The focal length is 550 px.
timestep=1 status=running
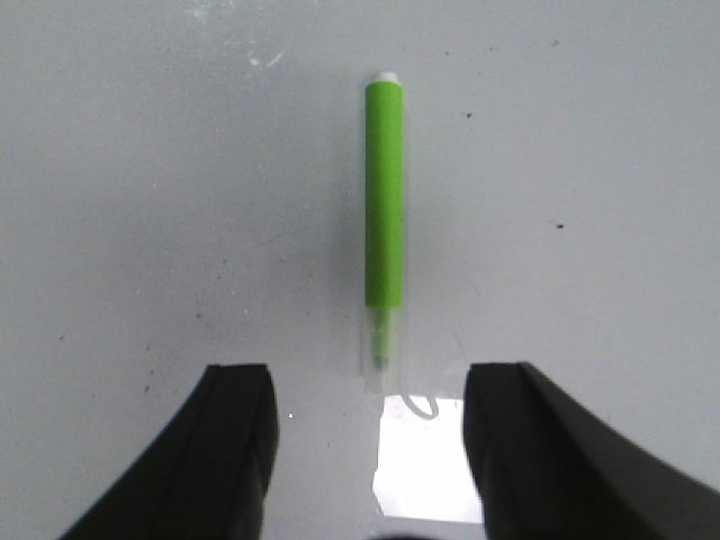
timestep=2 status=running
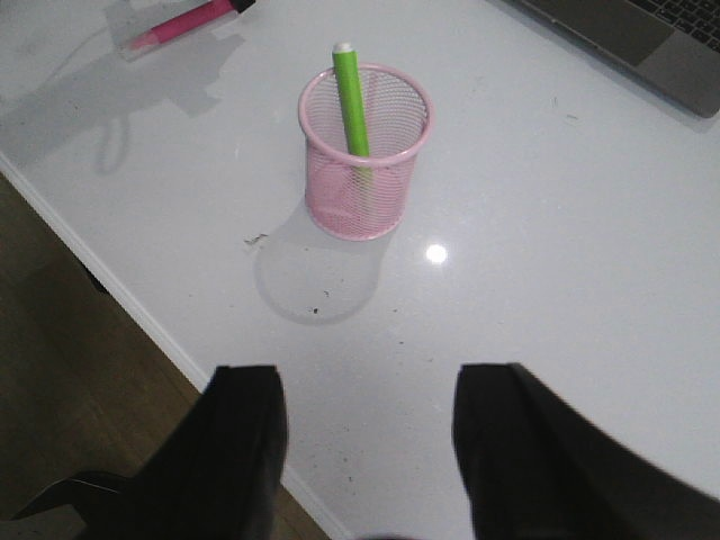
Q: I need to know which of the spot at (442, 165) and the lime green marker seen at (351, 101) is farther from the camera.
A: Farther: the spot at (442, 165)
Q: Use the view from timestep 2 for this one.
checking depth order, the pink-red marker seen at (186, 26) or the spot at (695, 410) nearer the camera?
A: That would be the spot at (695, 410).
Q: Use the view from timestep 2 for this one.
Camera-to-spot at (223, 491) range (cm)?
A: Depth: 8.1 cm.
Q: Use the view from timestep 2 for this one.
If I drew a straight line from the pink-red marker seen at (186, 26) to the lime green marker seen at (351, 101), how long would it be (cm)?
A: roughly 24.3 cm
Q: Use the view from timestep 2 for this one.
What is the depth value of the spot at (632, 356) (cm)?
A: About 40.0 cm.
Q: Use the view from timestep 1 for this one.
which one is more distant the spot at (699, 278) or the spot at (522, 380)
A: My answer is the spot at (699, 278).
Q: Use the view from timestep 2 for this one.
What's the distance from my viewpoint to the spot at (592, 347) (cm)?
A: Maybe 40.2 cm.
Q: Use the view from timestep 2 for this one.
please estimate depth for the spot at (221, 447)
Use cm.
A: The camera is 9.0 cm from the spot at (221, 447).
